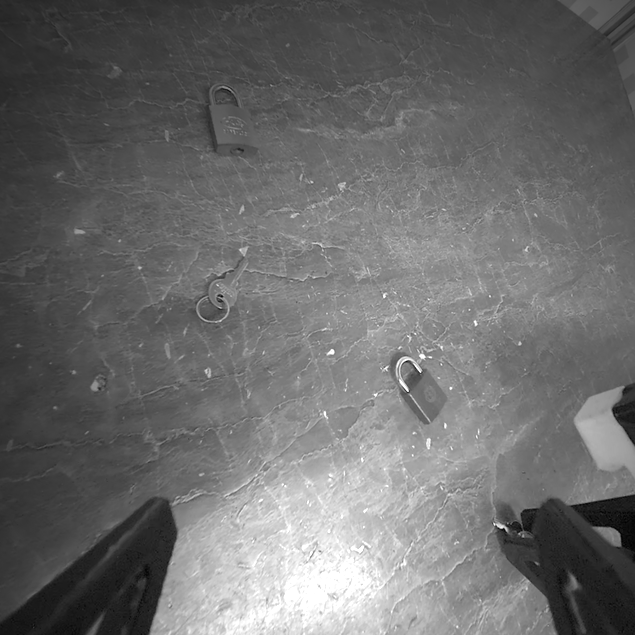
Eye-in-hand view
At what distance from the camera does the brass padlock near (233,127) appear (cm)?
21.5 cm.
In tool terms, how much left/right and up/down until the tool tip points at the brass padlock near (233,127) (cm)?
Left 6.7 cm, then up 8.4 cm.
